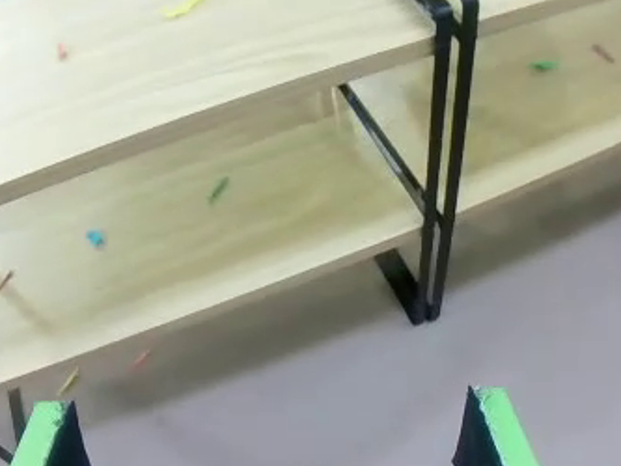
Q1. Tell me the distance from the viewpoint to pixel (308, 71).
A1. Pixel (308, 71) is at a depth of 354 millimetres.

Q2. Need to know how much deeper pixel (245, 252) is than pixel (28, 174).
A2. The additional distance from the camera to pixel (245, 252), beyond pixel (28, 174), is 177 millimetres.

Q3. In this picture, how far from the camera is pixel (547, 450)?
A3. The picture puts pixel (547, 450) at a depth of 555 millimetres.

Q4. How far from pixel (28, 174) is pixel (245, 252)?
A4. Taking depth into account, pixel (245, 252) and pixel (28, 174) are 207 millimetres apart.

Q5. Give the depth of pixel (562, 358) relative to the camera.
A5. Seen from the camera, pixel (562, 358) lies at a depth of 603 millimetres.

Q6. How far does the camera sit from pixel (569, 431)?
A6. In camera coordinates, pixel (569, 431) has a depth of 563 millimetres.

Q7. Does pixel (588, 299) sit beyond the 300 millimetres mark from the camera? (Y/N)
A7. Y

